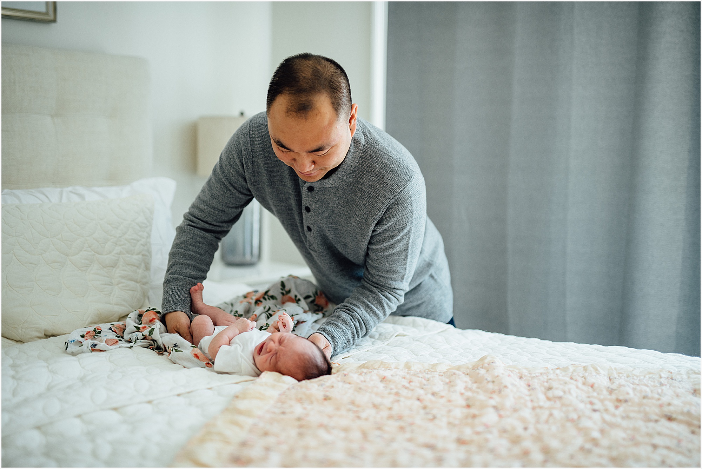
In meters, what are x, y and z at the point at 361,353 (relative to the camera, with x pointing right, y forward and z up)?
(0.03, 1.23, -0.28)

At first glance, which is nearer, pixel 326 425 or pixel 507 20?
pixel 326 425

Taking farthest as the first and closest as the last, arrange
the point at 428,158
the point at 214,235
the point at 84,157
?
the point at 428,158 > the point at 84,157 > the point at 214,235

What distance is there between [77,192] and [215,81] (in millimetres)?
964

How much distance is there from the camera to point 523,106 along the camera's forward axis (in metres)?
2.32

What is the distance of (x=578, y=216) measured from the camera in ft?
7.20

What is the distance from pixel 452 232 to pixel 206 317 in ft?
5.13

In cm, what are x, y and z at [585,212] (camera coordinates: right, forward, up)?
(99, 218, 9)

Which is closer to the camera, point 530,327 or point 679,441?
point 679,441

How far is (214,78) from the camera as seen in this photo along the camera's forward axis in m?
2.38

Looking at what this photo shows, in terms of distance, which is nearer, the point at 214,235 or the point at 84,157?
the point at 214,235

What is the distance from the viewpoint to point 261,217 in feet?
8.61

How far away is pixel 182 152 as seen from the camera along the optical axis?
7.55 feet

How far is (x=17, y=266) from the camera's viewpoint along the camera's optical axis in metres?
1.30

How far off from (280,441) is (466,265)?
1.88 m

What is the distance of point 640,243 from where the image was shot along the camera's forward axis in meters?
2.02

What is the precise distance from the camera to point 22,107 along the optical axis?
1723 mm

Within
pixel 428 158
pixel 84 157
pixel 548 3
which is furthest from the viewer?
pixel 428 158

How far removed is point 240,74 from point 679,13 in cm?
183

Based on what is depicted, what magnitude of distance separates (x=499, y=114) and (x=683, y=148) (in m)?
0.77

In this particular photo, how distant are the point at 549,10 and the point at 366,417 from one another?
205 cm

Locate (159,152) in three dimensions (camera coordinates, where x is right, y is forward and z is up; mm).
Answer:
(-828, 2223, 352)

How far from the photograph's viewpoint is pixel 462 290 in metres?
2.56
